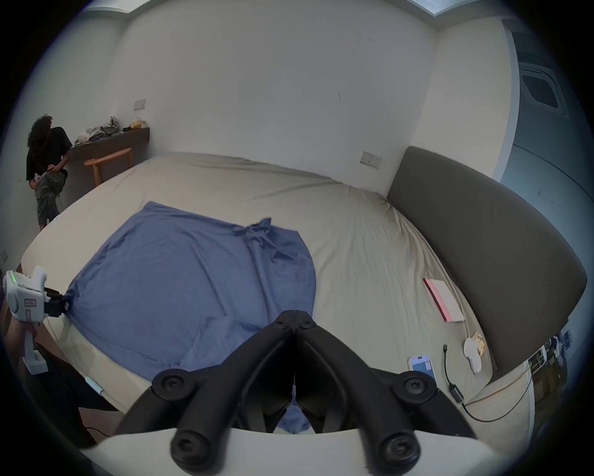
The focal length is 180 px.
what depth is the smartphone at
29.1 cm
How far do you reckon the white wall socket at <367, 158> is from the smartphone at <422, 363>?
136.1 cm
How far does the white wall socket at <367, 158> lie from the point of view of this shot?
123.7 cm
